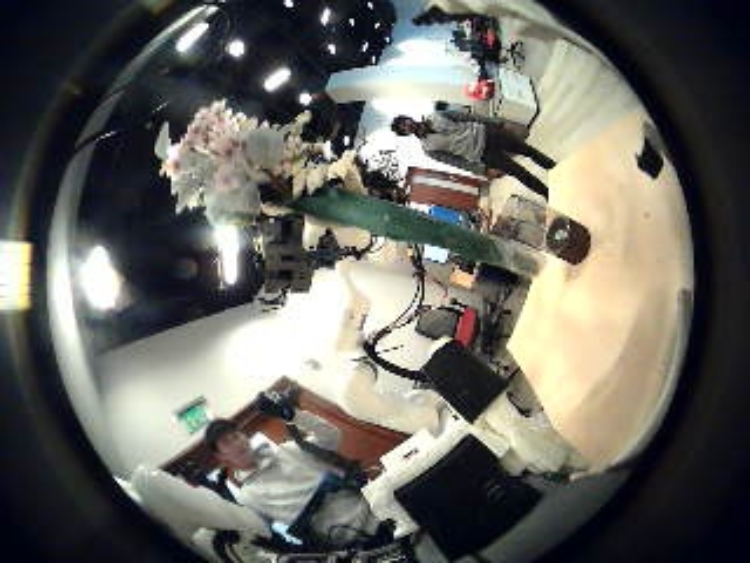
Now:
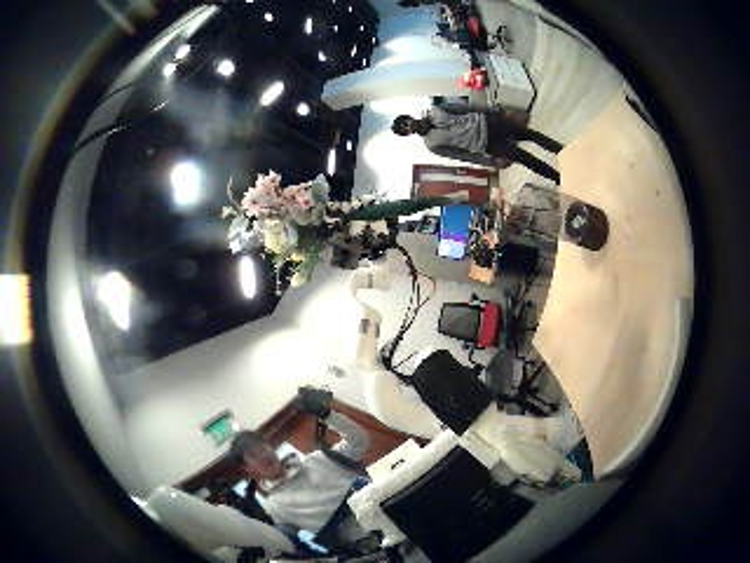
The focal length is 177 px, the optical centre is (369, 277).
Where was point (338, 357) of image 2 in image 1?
[315, 351]
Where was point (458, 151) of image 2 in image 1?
[453, 157]
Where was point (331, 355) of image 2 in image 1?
[309, 348]
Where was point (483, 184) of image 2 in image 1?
[474, 192]
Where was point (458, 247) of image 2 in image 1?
[442, 250]
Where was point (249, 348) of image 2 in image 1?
[228, 335]
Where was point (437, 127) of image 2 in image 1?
[435, 132]
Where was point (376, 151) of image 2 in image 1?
[372, 148]
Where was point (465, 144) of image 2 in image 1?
[461, 151]
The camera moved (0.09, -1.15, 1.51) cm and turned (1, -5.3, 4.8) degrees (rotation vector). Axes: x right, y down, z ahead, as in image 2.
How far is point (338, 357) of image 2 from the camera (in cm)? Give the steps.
Match in image 1: (315, 351)
Lens distortion: small
With the camera's turn undone = (315, 351) rotated by (-1, 5.3, -4.8) degrees = (338, 357)
Shift in x = 338 - 338 = 0 px, too small to triangulate
Depth: about 206.2 cm
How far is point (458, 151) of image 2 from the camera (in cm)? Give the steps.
Match in image 1: (453, 157)
Lens distortion: too large to triangulate
Depth: about 116.8 cm
